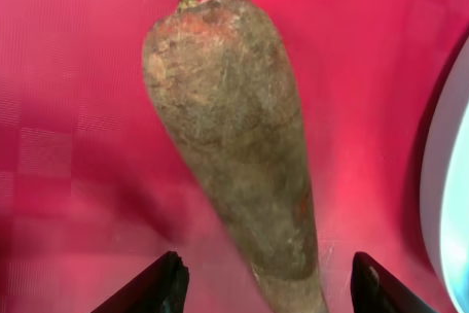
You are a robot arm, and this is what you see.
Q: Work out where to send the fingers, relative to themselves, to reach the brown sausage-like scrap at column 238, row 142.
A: 0.6 centimeters to the left; 3.8 centimeters up; 0.4 centimeters forward.
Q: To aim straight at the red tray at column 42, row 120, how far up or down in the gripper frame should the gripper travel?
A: 4.2 centimeters up.
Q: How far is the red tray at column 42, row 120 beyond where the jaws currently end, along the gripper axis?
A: Approximately 1.0 centimeters.
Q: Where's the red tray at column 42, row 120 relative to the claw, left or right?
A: Left.
